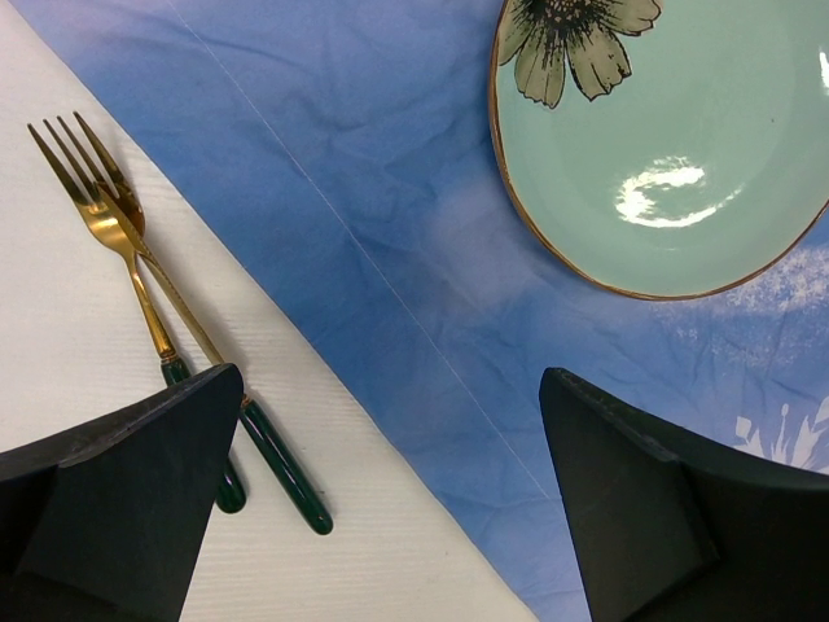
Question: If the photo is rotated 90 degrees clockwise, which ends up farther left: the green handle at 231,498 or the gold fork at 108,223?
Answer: the green handle

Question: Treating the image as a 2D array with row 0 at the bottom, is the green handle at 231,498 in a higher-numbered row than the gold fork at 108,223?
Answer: no

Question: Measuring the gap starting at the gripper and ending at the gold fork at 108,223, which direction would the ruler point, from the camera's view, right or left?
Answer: left

